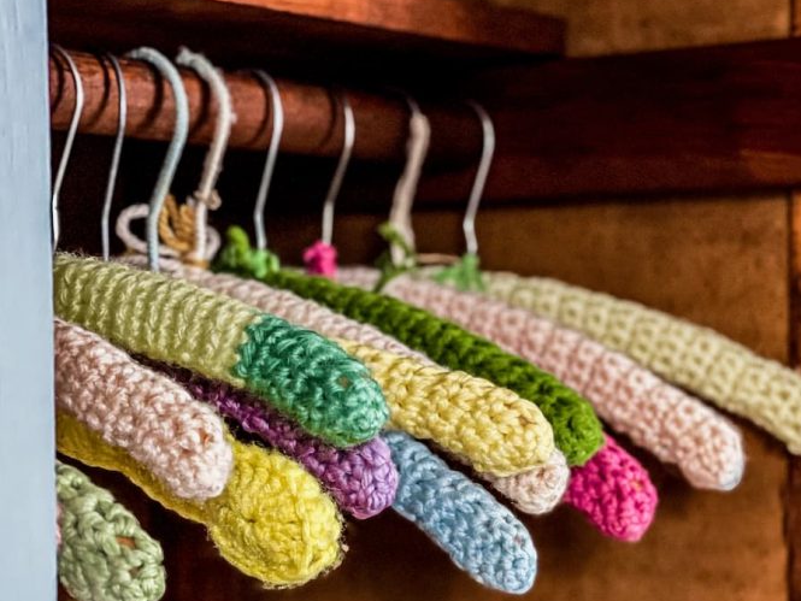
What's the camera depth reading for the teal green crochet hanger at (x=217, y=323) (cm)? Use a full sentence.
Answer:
Along the camera's viewing axis, the teal green crochet hanger at (x=217, y=323) is 98.2 centimeters out.
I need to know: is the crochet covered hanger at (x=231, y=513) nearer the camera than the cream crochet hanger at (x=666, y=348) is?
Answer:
Yep.
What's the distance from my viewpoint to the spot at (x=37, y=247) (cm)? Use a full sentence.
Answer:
Along the camera's viewing axis, the spot at (x=37, y=247) is 91.2 centimeters out.
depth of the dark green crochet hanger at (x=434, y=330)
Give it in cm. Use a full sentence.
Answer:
In camera coordinates, the dark green crochet hanger at (x=434, y=330) has a depth of 108.4 centimeters.
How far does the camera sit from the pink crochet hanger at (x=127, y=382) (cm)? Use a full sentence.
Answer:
The depth of the pink crochet hanger at (x=127, y=382) is 96.9 centimeters.
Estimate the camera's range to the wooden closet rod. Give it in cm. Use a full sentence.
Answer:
The wooden closet rod is at a depth of 113.3 centimeters.
